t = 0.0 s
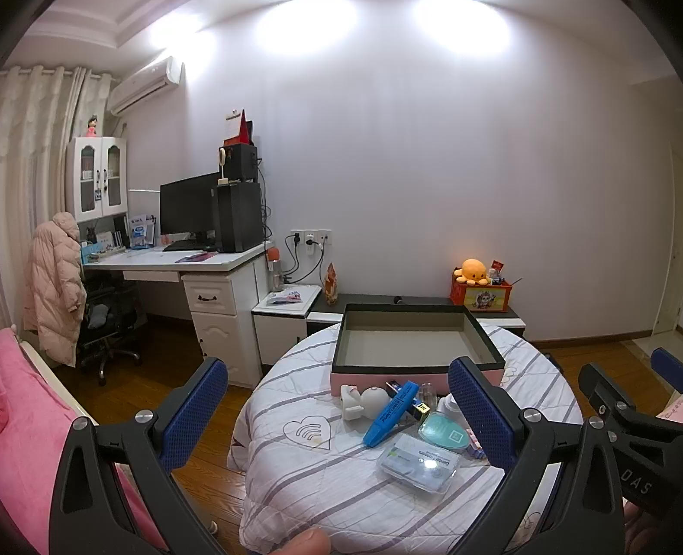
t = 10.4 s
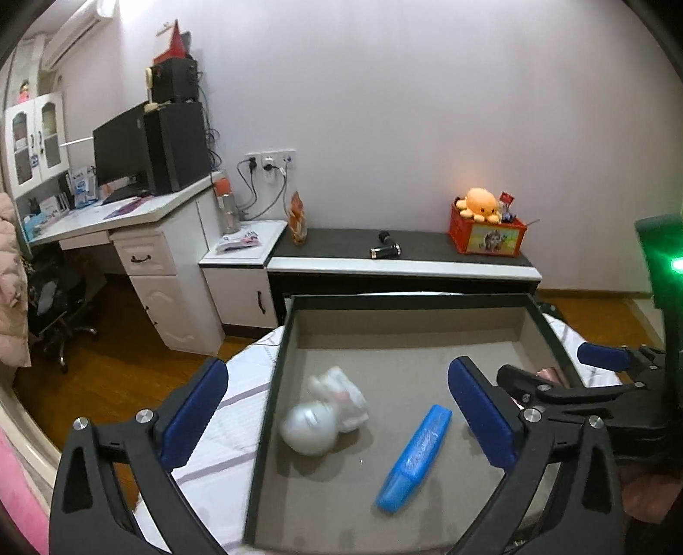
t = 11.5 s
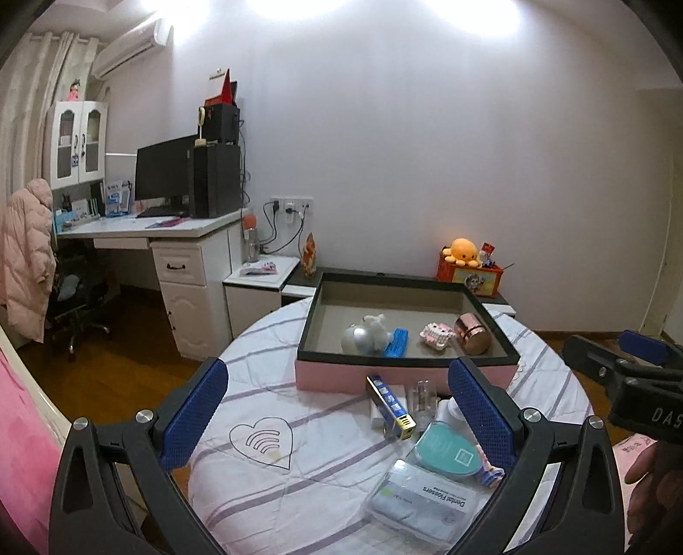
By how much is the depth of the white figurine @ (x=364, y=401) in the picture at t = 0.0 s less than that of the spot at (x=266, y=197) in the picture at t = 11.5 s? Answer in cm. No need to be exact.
112 centimetres
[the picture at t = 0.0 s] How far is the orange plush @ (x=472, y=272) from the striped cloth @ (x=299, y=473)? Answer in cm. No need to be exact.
132 centimetres
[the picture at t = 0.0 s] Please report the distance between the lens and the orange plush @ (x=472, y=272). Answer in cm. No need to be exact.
131 centimetres
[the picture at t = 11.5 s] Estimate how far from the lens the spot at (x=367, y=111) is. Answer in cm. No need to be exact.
122 centimetres
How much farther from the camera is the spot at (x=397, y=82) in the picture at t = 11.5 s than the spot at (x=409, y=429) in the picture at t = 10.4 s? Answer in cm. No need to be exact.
93 centimetres
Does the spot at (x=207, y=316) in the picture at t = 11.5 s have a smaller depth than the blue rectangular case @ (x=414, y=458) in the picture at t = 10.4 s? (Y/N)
N
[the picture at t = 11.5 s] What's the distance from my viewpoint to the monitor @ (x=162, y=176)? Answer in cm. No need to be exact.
126 centimetres
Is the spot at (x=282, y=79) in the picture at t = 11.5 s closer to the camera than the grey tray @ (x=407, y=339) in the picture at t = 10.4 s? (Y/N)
N
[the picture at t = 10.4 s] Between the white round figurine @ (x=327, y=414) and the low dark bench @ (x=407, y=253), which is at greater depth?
the low dark bench
